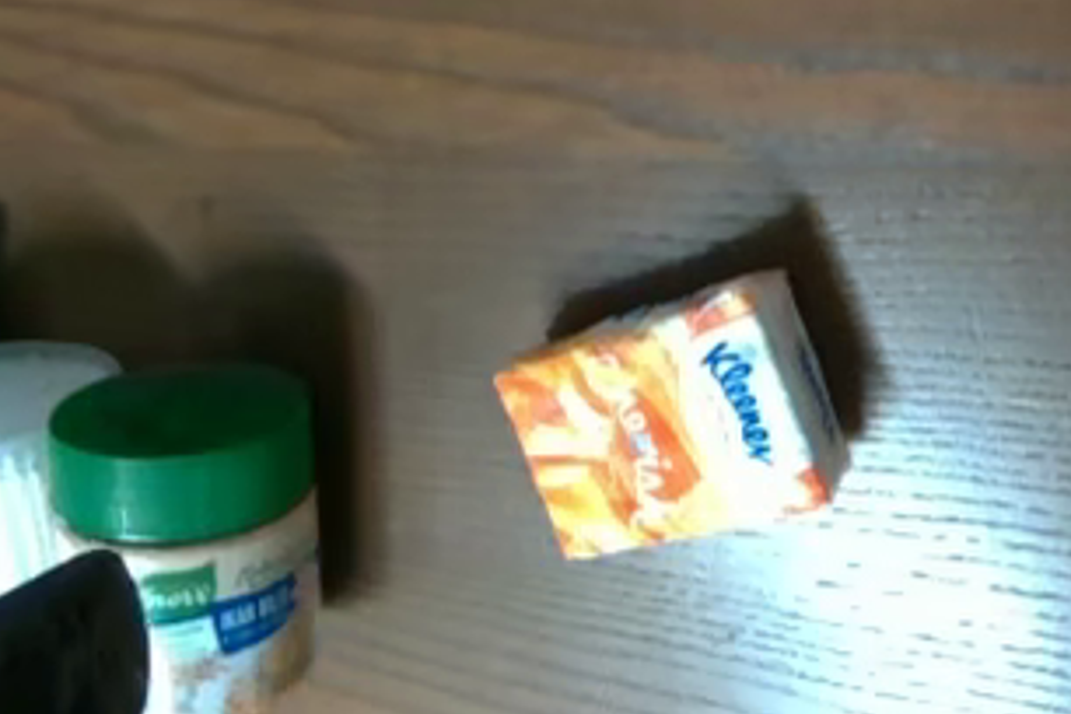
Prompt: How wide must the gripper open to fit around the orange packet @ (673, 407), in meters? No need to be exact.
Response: 0.05 meters

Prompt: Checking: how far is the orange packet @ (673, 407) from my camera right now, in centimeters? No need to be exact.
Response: 25 centimeters

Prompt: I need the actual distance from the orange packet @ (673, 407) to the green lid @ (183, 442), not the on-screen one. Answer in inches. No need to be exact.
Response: 5 inches

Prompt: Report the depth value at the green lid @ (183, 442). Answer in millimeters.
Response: 284 millimeters

